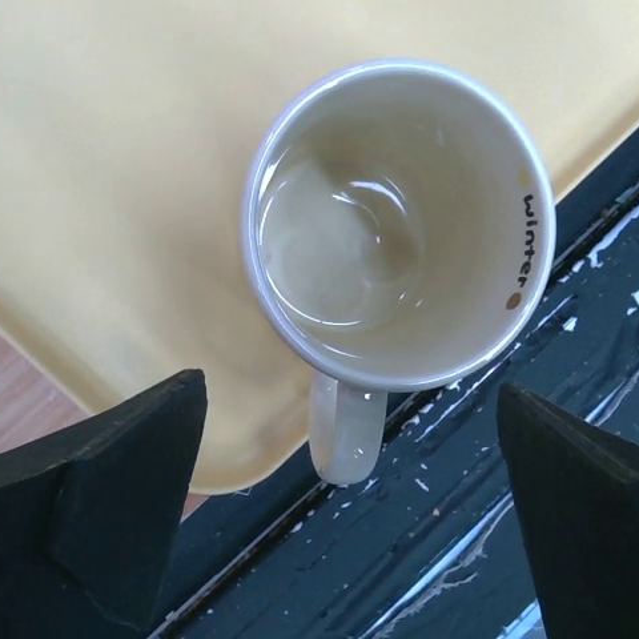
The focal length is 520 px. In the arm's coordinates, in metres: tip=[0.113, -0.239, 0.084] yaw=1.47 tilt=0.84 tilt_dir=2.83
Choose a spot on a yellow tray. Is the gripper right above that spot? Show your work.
Yellow tray: pixel (91, 129)
Where the gripper would land: (349, 388)
Offset right in the image ≈ -0.085 m
Offset up in the image ≈ 0.087 m
Image right, in the arm's axes = (cos(yaw), sin(yaw)) = (cos(1.47), sin(1.47)) = (0.101, 0.995)
Image up, in the arm's axes = (-sin(yaw), cos(yaw)) = (-0.995, 0.101)
Move = offset right × image right + offset up × image up = -0.085 × (0.101, 0.995) + 0.087 × (-0.995, 0.101) = (-0.095, -0.076) m
Target = tip + move = (0.113, -0.239) + (-0.095, -0.076) = (0.018, -0.315) m
Distance to move = √((-0.095)² + (-0.076)²) = 0.122 m
Lined up (within 0.02 m)? 0.122 ≥ 0.02, so no
